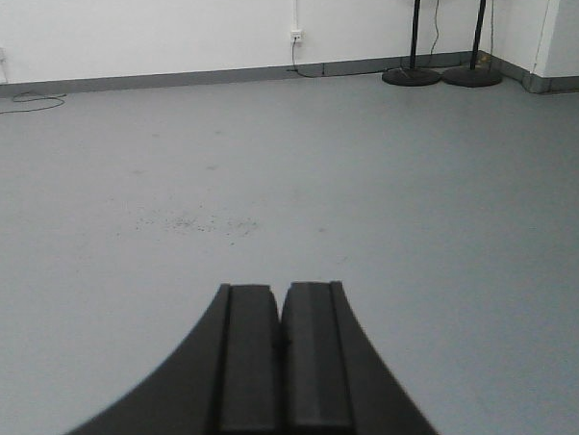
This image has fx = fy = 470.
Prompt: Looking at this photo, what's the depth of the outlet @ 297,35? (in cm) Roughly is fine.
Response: 331 centimetres.

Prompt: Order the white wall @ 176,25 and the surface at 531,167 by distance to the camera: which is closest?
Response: The surface at 531,167 is nearer.

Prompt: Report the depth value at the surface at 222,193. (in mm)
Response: The surface at 222,193 sits about 2039 millimetres away.

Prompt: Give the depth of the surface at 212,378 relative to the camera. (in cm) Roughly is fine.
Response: 11 centimetres, roughly.

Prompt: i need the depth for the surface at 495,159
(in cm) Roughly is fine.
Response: Estimated at 223 centimetres.

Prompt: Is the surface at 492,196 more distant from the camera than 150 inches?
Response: Nope

